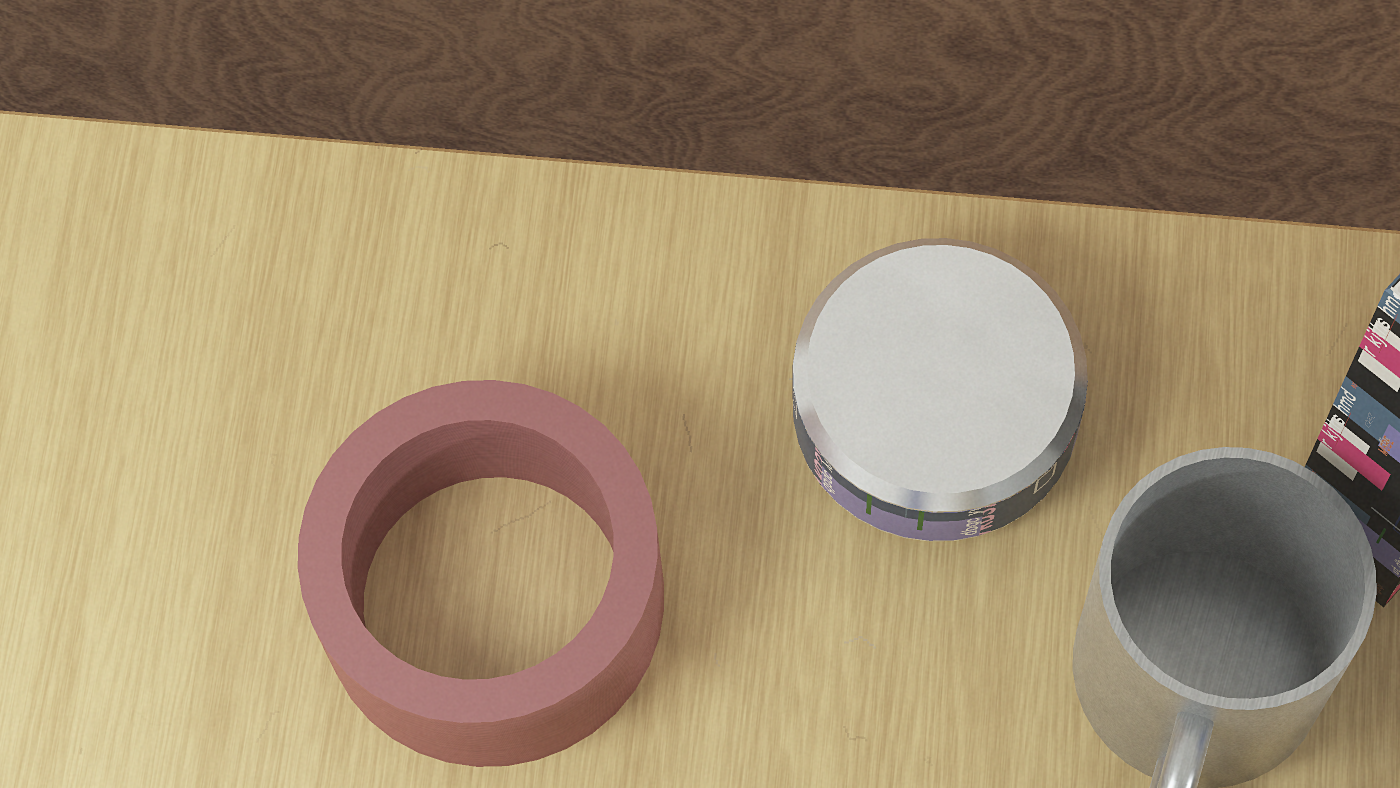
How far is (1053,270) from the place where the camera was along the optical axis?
936 millimetres

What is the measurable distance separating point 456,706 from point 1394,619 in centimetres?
27.3

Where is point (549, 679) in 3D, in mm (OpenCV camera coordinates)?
(-41, 78, 844)

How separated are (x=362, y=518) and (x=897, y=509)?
15.3 cm

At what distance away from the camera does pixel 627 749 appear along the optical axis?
2.904ft

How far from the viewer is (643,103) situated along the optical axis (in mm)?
1369

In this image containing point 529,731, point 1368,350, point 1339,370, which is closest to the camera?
point 1368,350

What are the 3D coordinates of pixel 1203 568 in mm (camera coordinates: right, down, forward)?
(146, 51, 896)

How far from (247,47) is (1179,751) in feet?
2.258

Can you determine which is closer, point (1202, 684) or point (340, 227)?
point (1202, 684)

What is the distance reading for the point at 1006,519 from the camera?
35.28 inches

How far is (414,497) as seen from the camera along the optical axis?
0.909 metres

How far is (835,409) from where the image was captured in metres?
0.884

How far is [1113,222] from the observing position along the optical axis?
3.087 ft

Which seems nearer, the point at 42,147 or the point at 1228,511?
the point at 1228,511

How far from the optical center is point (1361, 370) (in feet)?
2.578

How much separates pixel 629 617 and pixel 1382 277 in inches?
10.18

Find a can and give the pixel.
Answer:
(938, 389)
